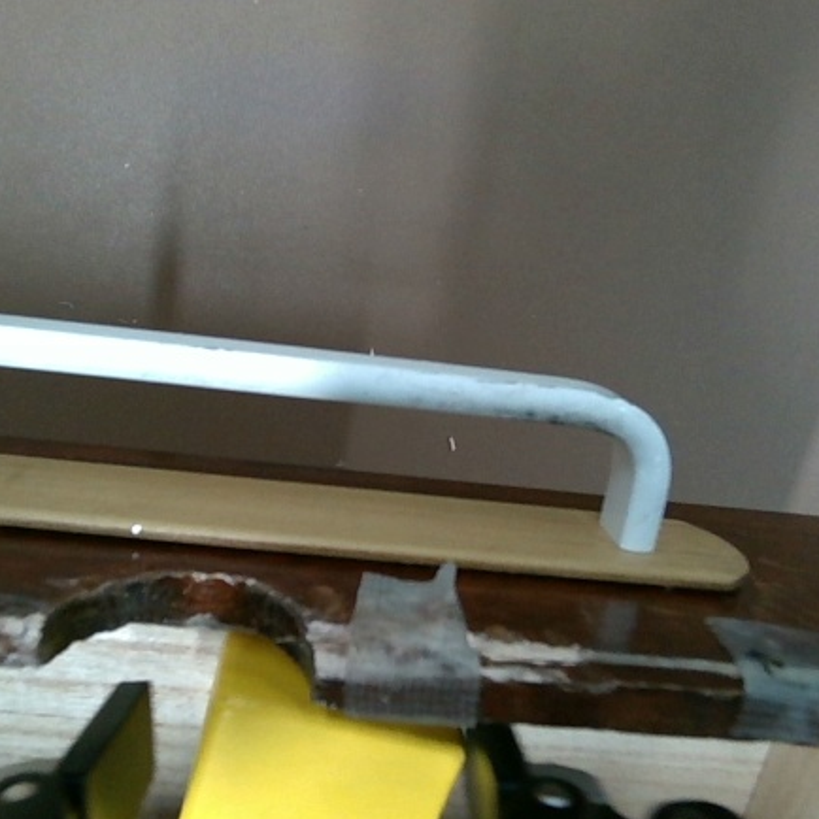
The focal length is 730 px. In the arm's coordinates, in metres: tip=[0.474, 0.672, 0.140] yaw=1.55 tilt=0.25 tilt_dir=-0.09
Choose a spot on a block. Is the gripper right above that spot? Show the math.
Block: pixel (310, 791)
Going straight down, the gripper lands at: (313, 719)
Error right in the image ~ 0.002 m
Error up in the image ~ 0.005 m (measured in the arm's xy plane; from this camera angle, the point appears below the landing spot)
Image right, in the arm's axes = (cos(yaw), sin(yaw)) = (cos(1.55), sin(1.55)) = (0.021, 1.000)
Image up, in the arm's axes = (-sin(yaw), cos(yaw)) = (-1.000, 0.021)
Move = error right * image right + error up * image up = 0.002 * (0.021, 1.000) + 0.005 * (-1.000, 0.021) = (-0.005, 0.002) m
Target = tip + move = (0.474, 0.672) + (-0.005, 0.002) = (0.469, 0.674) m
Distance to move = sqrt((-0.005)**2 + 0.002**2) = 0.005 m
Lined up (within 0.02 m)? 0.005 < 0.02, so yes
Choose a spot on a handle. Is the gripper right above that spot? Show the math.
Handle: pixel (225, 368)
Going straight down, the gripper lands at: (313, 719)
Error right in the image ~ -0.012 m
Error up in the image ~ 0.082 m
Image right, in the arm's axes = (cos(yaw), sin(yaw)) = (cos(1.55), sin(1.55)) = (0.021, 1.000)
Image up, in the arm's axes = (-sin(yaw), cos(yaw)) = (-1.000, 0.021)
Move = error right * image right + error up * image up = -0.012 * (0.021, 1.000) + 0.082 * (-1.000, 0.021) = (-0.082, -0.010) m
Target = tip + move = (0.474, 0.672) + (-0.082, -0.010) = (0.392, 0.662) m
Distance to move = sqrt((-0.082)**2 + (-0.010)**2) = 0.083 m
Lined up (within 0.02 m)? 0.083 >= 0.02, so no
